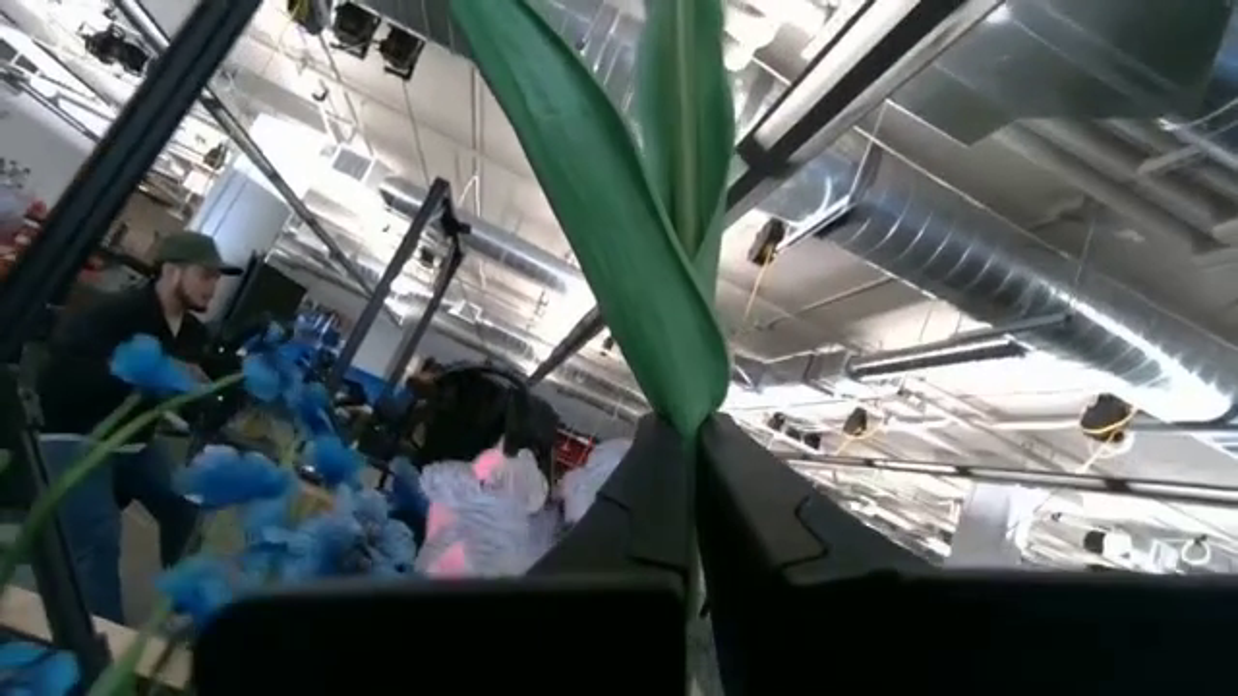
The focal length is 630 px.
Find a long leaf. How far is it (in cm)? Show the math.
Location: (561, 113)
Endpoints: (561, 223), (646, 180)
Size in pixels = √((646 − 561)² + (223 − 180)²) = 95 px
True size ≈ 1.5 cm
Depth = focal length × true size ÷ size in pixels = 630 × 1.5 ÷ 95 = 9.9 cm
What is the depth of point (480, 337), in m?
5.167
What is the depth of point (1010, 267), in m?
2.720
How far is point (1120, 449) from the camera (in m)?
3.769
